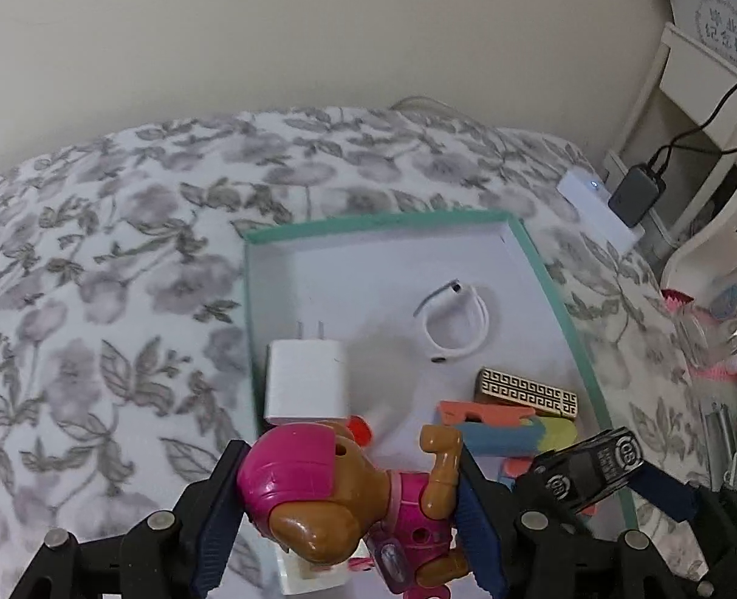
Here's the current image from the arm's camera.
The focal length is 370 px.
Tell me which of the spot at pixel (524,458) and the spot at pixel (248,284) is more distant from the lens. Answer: the spot at pixel (248,284)
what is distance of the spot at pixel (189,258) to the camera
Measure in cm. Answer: approximately 29.1 cm
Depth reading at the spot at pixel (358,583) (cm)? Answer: approximately 16.8 cm
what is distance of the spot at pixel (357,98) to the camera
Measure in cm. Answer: approximately 46.6 cm
